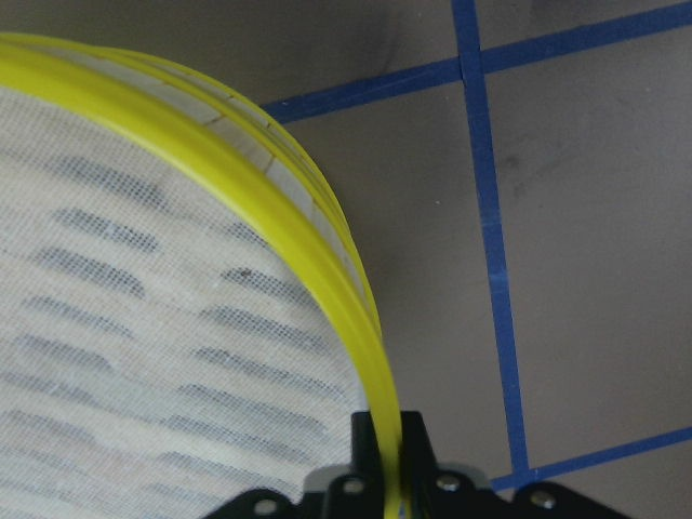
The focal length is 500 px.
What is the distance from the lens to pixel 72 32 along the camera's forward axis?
0.654 ft

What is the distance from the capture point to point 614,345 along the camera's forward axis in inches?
10.91

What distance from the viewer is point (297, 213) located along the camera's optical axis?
11.3cm

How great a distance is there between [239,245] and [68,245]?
4.7cm

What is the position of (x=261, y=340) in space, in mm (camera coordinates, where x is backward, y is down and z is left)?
(-152, 26, 28)

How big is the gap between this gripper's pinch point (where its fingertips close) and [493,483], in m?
0.179

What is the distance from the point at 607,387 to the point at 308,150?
21.6cm

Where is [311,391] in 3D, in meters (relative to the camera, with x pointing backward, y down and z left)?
(-0.157, 0.043, 0.013)

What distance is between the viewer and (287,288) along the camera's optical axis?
0.476 feet

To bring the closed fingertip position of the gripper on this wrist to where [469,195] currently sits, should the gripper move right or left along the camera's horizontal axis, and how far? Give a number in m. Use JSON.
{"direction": "right", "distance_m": 0.045}

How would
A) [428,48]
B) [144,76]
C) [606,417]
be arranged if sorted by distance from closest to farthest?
[144,76] → [428,48] → [606,417]

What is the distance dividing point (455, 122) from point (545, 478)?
0.732 ft

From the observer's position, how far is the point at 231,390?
0.518 ft

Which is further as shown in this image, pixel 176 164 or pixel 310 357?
pixel 310 357

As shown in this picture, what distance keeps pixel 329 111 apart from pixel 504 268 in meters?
0.117

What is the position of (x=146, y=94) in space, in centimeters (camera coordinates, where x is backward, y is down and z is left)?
(-10.6, -3.4, 4.4)

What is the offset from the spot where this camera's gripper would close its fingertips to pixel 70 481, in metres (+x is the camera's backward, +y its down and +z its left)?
(-0.006, 0.015, 0.105)

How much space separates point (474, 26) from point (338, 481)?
189 mm

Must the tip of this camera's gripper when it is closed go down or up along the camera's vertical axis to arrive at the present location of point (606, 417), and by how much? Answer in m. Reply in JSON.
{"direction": "down", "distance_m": 0.035}

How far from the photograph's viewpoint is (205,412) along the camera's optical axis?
16.0 centimetres

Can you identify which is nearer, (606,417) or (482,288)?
(482,288)

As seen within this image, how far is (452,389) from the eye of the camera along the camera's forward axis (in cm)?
27.6

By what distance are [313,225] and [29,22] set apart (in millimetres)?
167

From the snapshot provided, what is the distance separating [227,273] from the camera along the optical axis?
14.4cm

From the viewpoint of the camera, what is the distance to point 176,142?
0.103 m

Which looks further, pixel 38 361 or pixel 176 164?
pixel 38 361

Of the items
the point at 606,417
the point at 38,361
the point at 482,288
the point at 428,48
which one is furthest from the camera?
the point at 606,417
